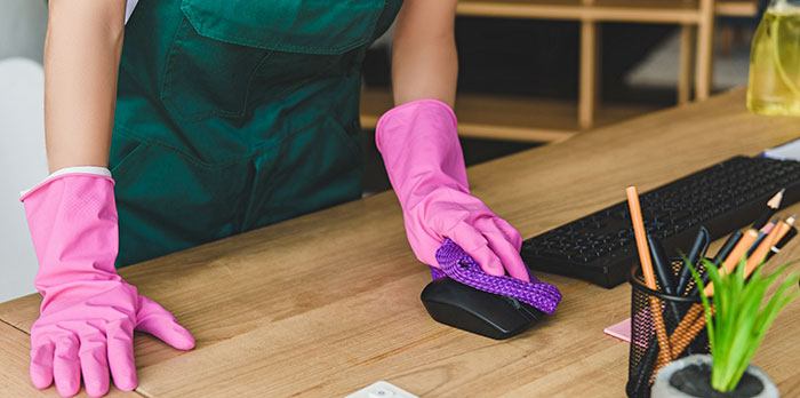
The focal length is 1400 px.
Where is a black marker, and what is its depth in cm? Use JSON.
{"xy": [694, 257], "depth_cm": 112.6}
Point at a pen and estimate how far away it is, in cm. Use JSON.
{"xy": [648, 273], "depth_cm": 116.7}
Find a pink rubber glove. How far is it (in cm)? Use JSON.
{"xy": [441, 189], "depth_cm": 148.6}
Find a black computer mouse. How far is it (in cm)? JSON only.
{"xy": [478, 309], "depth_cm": 130.9}
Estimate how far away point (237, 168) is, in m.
1.714
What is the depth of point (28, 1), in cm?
192.7
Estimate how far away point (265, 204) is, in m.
1.778
